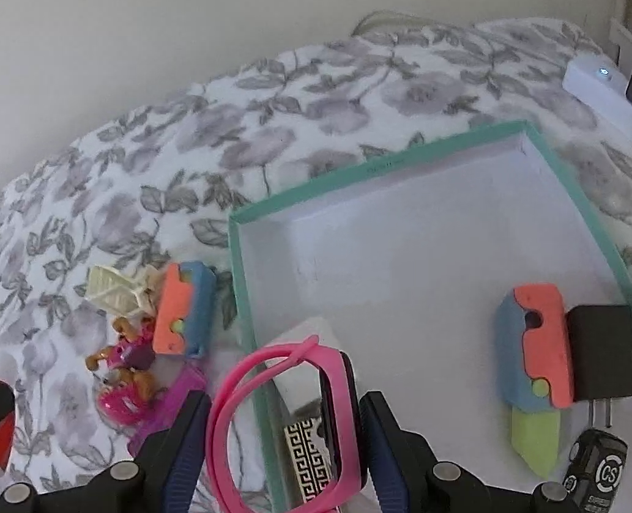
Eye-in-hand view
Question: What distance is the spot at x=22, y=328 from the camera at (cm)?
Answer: Approximately 31.2 cm.

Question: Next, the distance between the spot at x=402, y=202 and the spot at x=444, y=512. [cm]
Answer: About 22.0 cm, straight-line.

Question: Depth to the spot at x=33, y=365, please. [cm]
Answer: That's 28.8 cm.

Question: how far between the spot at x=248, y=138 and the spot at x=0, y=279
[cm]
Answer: 38.8 cm or so.

